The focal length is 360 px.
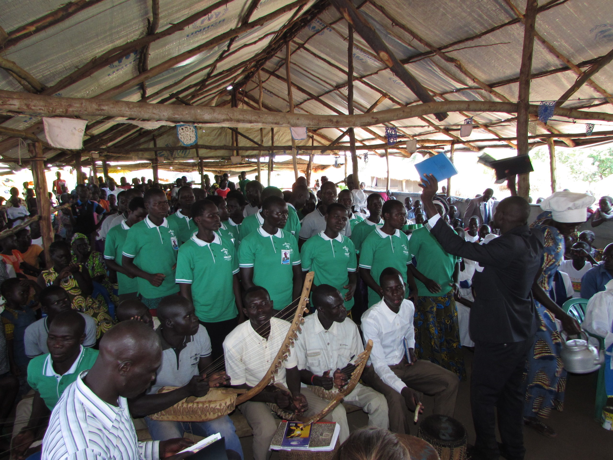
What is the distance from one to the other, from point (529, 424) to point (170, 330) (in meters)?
3.12

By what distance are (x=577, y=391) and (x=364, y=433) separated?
3.77 meters

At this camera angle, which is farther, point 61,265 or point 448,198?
point 448,198

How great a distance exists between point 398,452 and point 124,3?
12.7 feet

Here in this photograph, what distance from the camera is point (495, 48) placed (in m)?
6.30

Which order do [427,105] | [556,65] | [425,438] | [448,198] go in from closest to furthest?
1. [425,438]
2. [427,105]
3. [556,65]
4. [448,198]

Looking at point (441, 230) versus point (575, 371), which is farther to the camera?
point (575, 371)

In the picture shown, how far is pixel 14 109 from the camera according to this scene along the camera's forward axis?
314cm

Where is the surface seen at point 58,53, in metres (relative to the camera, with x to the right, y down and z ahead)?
(-2.40, -1.71, 3.48)

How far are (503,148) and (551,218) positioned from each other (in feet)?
34.4

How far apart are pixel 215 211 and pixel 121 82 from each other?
11.2 ft

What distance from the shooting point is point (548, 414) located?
3.19m

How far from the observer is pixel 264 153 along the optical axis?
1521 cm

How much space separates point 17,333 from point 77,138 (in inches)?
78.8

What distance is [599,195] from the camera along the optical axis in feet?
52.0

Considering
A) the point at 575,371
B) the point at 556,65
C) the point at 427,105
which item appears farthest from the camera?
the point at 556,65

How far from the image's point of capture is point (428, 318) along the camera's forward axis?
3742mm

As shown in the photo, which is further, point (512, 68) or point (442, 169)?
point (512, 68)

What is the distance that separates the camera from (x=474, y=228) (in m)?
6.39

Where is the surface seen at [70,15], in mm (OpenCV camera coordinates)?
(-1876, -1704, 2846)

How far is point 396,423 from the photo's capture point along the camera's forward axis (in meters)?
2.62

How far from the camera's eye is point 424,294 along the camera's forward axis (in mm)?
3762

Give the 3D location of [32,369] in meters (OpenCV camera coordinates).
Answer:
(-1.71, 0.87, 2.24)
